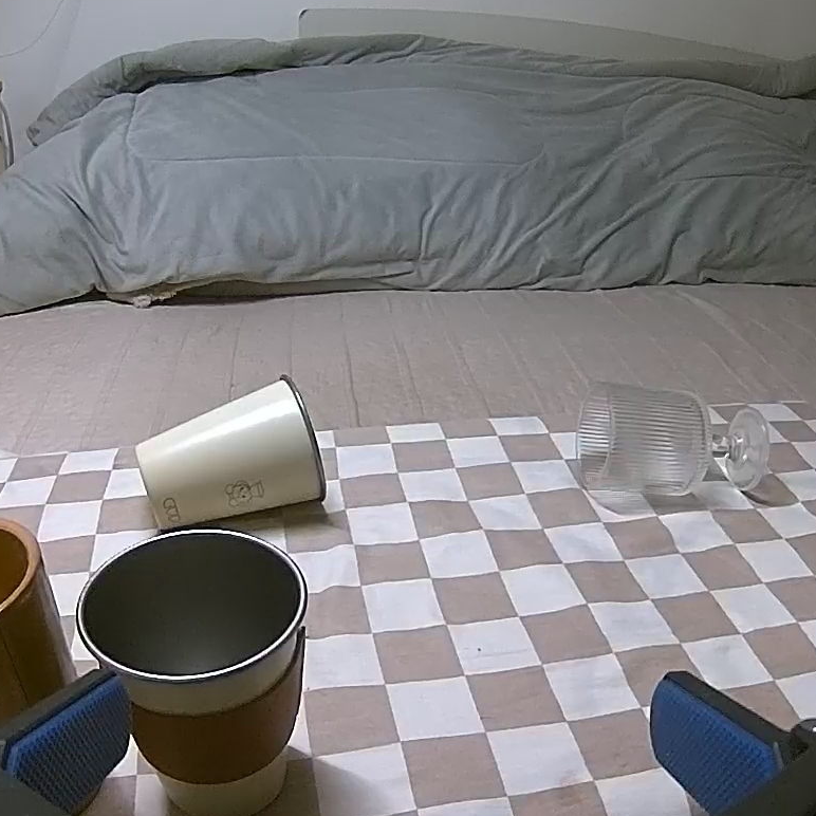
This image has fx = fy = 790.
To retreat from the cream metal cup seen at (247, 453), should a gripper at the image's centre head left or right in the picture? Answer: right
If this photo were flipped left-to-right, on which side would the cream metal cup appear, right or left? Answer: right
